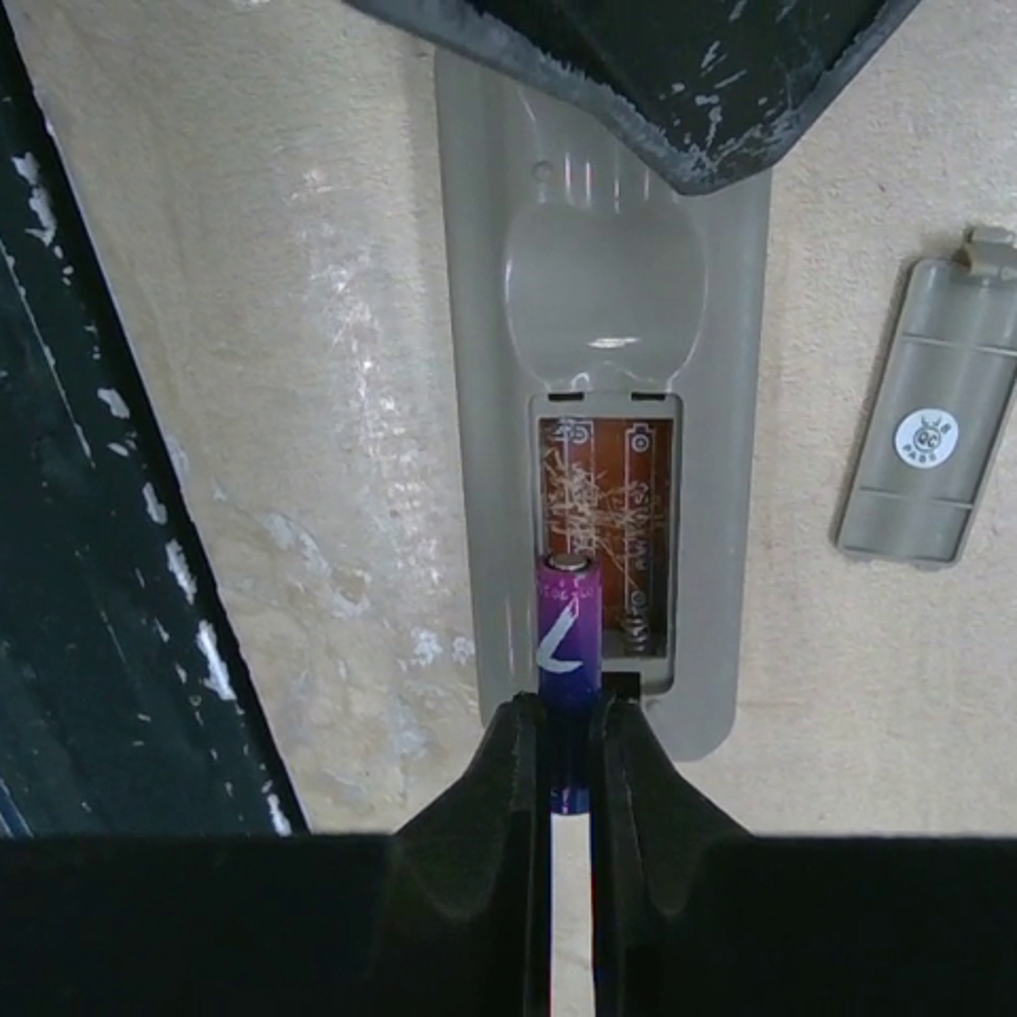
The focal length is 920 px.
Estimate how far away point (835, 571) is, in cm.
18.0
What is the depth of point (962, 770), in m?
0.200
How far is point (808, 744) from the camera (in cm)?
19.8
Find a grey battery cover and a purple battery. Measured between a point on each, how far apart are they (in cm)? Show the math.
Grey battery cover: pixel (971, 306), depth ≈ 15.5 cm
Purple battery: pixel (566, 657), depth ≈ 14.1 cm
Difference in the image plane ≈ 8.9 cm
Depth difference = 15.5 − 14.1 = 1.4 cm
Total distance = √(difference in the image plane² + depth difference²) = √(8.9² + 1.4²) = 9.0 cm
